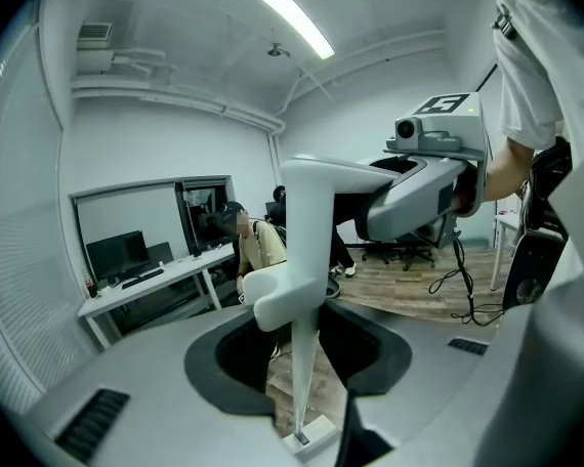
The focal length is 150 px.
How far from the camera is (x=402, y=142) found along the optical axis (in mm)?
120

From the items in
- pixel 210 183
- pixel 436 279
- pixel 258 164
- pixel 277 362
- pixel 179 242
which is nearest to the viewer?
pixel 277 362

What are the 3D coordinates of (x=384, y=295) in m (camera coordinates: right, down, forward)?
(0.995, 0.690, 1.468)

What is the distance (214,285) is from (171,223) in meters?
1.14

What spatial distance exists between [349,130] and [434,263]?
8.510 ft

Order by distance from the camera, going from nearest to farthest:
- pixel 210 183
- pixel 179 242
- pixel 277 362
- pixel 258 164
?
pixel 277 362 < pixel 179 242 < pixel 210 183 < pixel 258 164

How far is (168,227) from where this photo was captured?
5.693 ft

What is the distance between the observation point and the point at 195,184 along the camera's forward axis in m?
2.04

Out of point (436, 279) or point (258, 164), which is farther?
point (258, 164)

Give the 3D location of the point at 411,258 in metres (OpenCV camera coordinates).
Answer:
(1.798, 0.407, 1.968)

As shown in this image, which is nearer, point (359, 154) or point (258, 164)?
point (359, 154)

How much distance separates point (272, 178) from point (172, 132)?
1953 millimetres

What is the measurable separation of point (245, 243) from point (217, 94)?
7.350 ft

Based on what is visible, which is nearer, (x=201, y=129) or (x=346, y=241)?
(x=201, y=129)

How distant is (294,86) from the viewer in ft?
7.10

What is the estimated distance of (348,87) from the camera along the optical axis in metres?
2.07

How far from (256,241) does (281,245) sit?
0.18 m

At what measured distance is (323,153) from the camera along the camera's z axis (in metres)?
2.74

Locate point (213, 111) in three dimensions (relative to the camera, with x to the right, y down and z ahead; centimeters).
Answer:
(-121.0, -181.5, 180.4)

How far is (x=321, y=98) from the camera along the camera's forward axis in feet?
7.94

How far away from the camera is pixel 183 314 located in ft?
5.55

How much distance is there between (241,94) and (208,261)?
2.97 m

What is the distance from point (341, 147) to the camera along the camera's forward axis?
2523 mm
